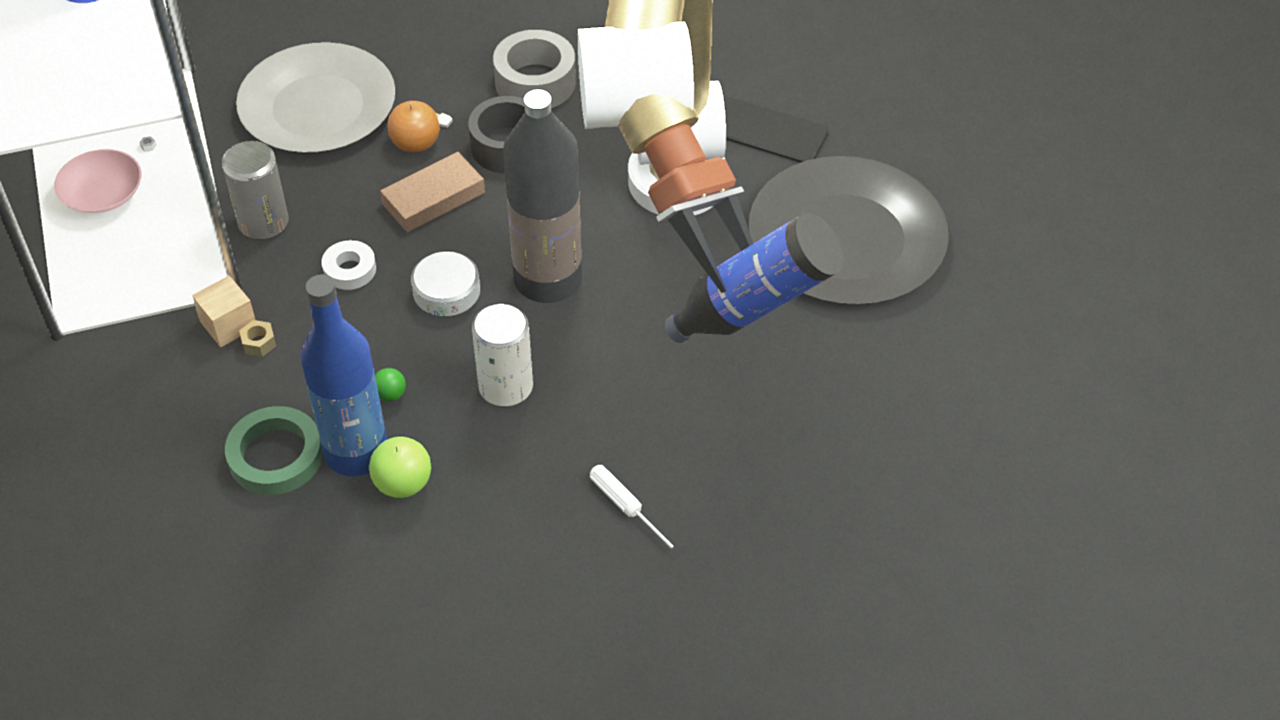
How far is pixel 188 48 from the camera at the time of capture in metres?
2.422

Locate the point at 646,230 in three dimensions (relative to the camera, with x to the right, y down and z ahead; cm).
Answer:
(0.9, -17.0, 227.4)

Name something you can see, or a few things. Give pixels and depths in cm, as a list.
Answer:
- can (502, 354): 201.1 cm

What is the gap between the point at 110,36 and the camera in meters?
2.029

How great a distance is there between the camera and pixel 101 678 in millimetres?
1869

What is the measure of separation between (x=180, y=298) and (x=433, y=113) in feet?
1.380

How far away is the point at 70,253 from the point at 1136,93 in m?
1.469

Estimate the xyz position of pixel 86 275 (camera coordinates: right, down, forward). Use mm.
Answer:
(-709, -108, 2215)

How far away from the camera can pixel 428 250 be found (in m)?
2.251

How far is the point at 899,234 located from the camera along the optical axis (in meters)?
2.266

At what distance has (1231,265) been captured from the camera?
2240mm

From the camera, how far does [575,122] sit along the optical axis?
7.865ft

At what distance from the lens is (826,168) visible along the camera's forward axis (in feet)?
7.618

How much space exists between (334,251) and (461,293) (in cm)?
19.0

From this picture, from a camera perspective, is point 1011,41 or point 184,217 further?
point 1011,41

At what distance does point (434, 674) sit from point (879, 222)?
2.795 ft

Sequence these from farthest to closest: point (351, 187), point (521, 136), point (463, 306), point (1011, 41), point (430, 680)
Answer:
point (1011, 41)
point (351, 187)
point (463, 306)
point (521, 136)
point (430, 680)

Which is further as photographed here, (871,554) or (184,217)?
(184,217)
